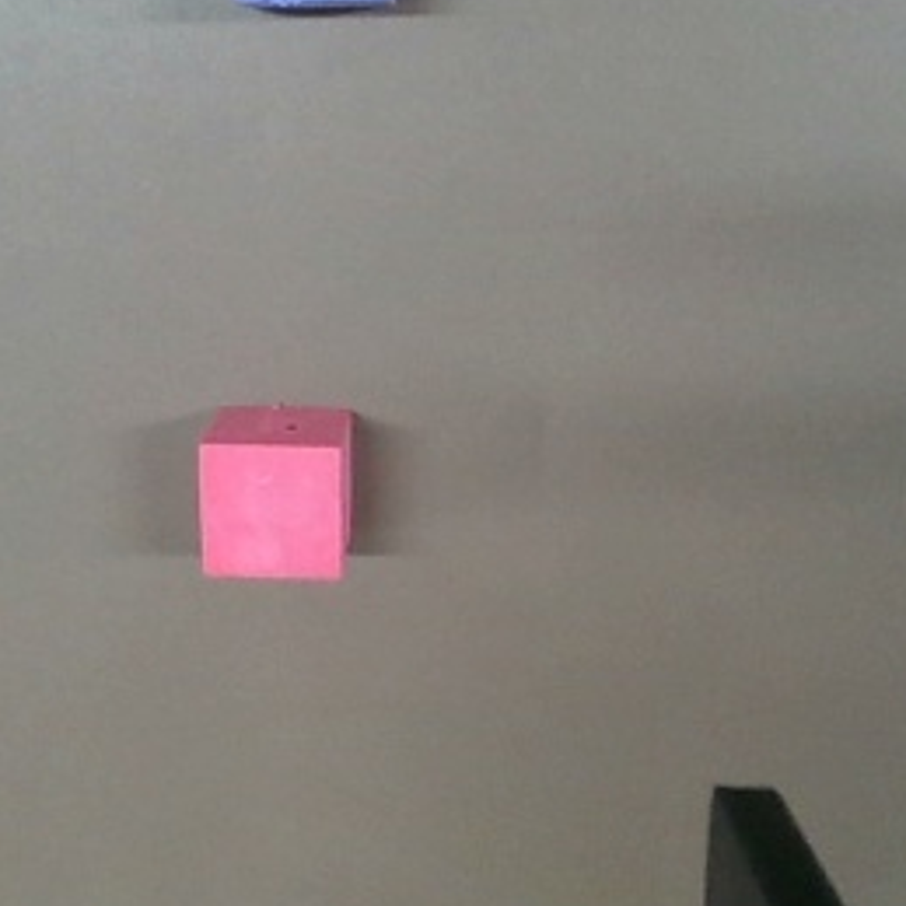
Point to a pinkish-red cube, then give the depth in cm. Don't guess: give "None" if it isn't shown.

x=274, y=494, 56.9 cm

